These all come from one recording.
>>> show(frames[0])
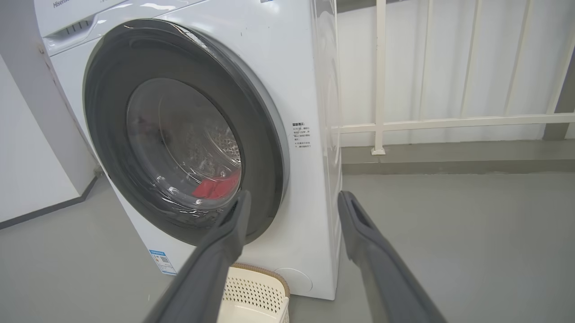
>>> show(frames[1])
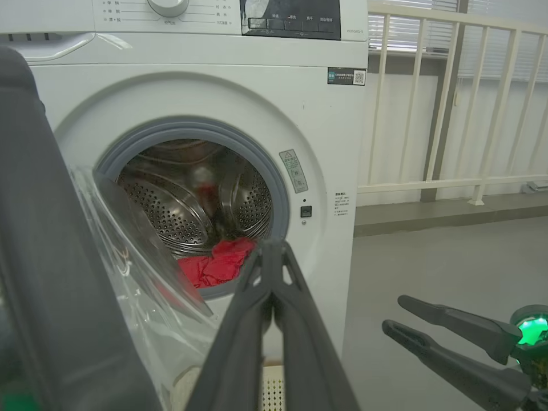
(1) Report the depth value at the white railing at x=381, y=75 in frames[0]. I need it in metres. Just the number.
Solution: 1.152
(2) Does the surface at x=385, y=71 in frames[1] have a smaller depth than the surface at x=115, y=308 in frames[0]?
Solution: No.
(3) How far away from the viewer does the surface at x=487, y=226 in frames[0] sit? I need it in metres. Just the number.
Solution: 0.762
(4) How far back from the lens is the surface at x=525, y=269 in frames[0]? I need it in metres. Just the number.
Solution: 0.592
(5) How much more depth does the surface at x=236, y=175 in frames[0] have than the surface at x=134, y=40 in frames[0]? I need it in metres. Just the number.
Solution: 0.197
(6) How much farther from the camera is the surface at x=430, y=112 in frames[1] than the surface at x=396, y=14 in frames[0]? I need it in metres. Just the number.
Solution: 0.511
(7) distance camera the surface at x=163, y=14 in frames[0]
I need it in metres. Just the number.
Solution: 0.366
